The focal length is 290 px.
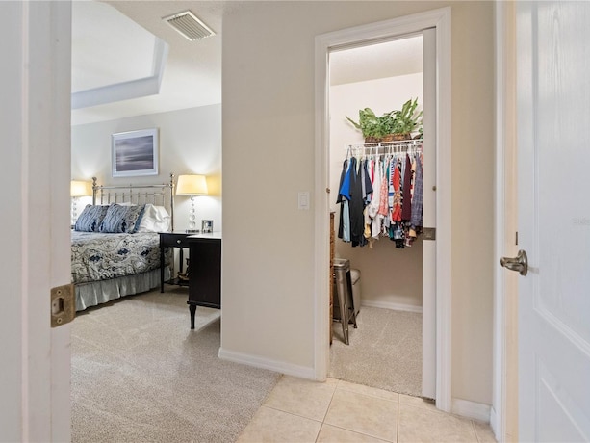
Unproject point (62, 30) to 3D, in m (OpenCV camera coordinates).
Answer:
(-0.36, -0.30, 0.46)

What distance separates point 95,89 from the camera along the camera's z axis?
4.03 m

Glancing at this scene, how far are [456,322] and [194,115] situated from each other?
3.91 m

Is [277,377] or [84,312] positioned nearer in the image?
[277,377]

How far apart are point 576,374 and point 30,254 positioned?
93 cm

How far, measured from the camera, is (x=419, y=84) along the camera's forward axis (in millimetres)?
2873

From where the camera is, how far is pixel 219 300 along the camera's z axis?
2405mm

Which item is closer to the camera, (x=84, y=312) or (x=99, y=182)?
(x=84, y=312)

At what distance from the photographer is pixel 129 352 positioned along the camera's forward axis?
211cm

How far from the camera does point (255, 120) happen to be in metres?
1.91

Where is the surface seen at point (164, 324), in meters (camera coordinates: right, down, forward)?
(-1.19, 0.93, 2.64)

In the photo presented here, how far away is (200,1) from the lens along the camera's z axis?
6.07 feet

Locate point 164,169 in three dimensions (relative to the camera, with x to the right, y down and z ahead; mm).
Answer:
(-1905, -765, 4244)

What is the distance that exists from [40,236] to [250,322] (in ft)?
5.45

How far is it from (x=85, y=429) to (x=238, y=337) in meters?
0.87

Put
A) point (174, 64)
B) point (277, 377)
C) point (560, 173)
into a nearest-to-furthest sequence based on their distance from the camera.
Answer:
point (560, 173) < point (277, 377) < point (174, 64)

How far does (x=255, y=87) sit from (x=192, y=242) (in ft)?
4.46

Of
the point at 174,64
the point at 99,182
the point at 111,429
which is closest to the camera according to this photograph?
the point at 111,429

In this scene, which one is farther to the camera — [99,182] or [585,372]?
[99,182]

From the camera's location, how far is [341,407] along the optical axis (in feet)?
5.01

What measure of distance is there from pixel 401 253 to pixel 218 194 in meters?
2.45

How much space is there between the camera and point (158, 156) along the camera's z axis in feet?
14.0

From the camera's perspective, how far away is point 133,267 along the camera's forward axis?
10.9ft
